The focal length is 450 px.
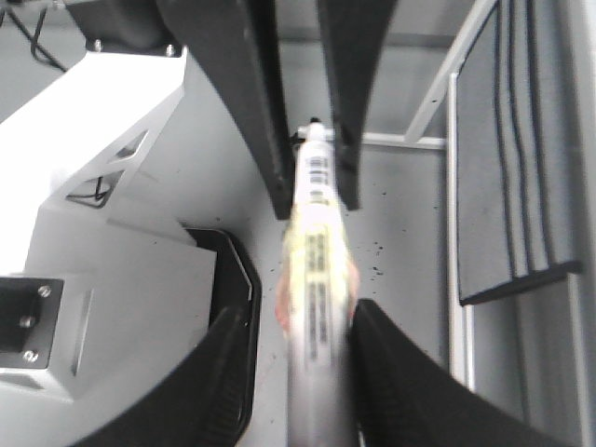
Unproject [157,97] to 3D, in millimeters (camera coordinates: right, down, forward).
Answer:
(-137, -111, 437)

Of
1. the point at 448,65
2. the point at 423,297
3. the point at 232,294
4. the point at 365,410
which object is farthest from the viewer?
the point at 423,297

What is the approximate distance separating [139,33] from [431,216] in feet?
2.965

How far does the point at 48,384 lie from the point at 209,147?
2.896ft

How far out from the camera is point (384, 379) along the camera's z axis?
0.089m

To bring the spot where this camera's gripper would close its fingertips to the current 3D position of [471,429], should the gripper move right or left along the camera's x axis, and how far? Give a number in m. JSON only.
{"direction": "right", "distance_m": 0.023}

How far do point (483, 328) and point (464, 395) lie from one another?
110.6cm

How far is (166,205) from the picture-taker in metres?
1.180

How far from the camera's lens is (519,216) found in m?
0.508

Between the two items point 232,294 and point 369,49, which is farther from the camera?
point 232,294

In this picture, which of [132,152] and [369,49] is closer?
[369,49]

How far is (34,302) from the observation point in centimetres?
36.2

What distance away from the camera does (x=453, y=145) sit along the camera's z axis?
0.773 metres

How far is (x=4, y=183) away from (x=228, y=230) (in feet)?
2.291

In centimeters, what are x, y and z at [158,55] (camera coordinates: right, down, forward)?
(-13.6, -15.1, 43.7)

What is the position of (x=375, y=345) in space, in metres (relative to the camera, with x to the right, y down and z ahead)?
(0.015, 0.027, 0.094)

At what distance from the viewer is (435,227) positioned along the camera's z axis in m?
1.156

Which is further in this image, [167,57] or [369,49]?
[167,57]

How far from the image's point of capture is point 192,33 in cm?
11.5

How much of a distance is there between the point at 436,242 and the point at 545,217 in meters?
0.696

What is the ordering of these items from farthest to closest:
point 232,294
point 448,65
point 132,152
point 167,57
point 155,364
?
point 232,294 → point 448,65 → point 155,364 → point 132,152 → point 167,57

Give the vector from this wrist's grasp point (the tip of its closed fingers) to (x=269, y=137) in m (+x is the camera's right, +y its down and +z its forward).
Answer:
(-0.010, -0.054, 0.013)

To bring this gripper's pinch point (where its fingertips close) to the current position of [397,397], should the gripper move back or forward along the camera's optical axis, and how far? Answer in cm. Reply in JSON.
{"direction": "back", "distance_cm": 3.7}

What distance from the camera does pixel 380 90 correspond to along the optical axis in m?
1.263

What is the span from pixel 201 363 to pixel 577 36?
0.435 metres

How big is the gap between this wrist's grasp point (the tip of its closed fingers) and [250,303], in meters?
0.914

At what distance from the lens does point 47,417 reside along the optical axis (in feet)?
1.611
